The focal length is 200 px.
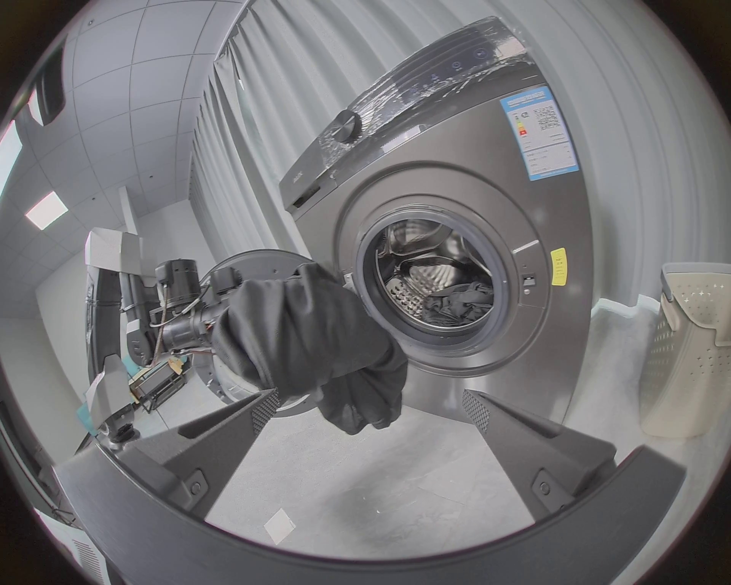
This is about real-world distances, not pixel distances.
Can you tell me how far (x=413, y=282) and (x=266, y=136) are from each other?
4.517ft

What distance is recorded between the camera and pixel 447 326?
477mm

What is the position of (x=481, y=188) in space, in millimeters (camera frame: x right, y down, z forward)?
(158, -142, 228)

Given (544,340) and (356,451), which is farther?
(356,451)

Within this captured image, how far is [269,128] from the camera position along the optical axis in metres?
0.999

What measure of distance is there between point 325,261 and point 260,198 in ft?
3.955

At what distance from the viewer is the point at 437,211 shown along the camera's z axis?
0.928ft

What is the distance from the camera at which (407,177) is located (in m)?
0.283

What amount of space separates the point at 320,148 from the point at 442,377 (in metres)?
0.591

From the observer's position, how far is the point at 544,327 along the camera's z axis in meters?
0.250

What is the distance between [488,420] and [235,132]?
1962 millimetres

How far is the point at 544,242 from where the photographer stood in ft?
0.667

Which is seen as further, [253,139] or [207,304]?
[253,139]

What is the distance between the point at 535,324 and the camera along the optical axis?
25.9 centimetres

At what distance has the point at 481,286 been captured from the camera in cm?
43.0

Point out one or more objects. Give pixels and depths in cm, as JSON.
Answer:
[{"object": "held garment", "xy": [312, 336], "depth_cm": 16.8}]

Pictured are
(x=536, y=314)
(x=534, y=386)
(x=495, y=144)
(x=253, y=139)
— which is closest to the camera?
(x=495, y=144)

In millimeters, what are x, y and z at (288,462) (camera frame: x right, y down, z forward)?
(-298, 653, 580)
